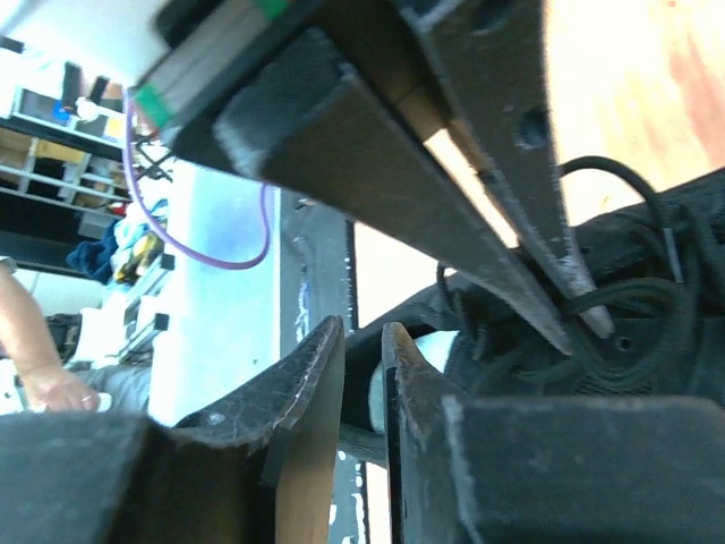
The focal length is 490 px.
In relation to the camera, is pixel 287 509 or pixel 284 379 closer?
pixel 287 509

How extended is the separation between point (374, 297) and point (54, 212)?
15.982 ft

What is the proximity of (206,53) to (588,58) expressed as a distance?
25.9 cm

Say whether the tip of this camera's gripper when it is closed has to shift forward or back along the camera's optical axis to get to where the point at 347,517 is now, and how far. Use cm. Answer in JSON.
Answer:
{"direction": "forward", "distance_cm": 20.8}

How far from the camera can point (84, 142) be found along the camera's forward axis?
401.5cm

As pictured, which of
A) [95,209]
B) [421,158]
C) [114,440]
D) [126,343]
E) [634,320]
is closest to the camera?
[114,440]

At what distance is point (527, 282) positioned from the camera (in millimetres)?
120

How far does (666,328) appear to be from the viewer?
0.439 feet

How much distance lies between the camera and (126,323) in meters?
1.02

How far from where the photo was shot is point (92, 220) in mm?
4423

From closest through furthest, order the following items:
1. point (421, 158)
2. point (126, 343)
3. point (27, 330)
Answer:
point (421, 158)
point (27, 330)
point (126, 343)

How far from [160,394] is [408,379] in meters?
0.79

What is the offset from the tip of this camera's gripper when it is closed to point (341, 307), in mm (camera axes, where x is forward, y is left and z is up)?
(267, 17, -13)

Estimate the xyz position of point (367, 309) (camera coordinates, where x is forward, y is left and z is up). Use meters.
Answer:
(0.388, -0.005, -0.030)

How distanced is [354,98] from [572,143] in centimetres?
23.2

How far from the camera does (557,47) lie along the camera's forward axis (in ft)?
0.93

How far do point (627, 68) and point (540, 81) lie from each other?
20.5cm

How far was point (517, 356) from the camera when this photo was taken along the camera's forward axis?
152 millimetres

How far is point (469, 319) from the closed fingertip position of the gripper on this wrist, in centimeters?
3.6

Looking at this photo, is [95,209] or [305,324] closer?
[305,324]

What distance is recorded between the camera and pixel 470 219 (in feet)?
0.34

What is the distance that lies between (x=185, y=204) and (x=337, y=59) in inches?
35.36

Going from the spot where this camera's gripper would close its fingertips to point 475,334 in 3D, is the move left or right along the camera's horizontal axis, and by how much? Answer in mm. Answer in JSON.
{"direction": "right", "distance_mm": 37}

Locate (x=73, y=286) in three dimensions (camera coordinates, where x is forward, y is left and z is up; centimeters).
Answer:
(373.7, 218.2, -10.6)

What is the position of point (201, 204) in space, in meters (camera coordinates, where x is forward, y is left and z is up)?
(0.821, 0.268, 0.113)

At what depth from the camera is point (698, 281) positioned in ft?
0.42

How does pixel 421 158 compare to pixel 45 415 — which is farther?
pixel 421 158
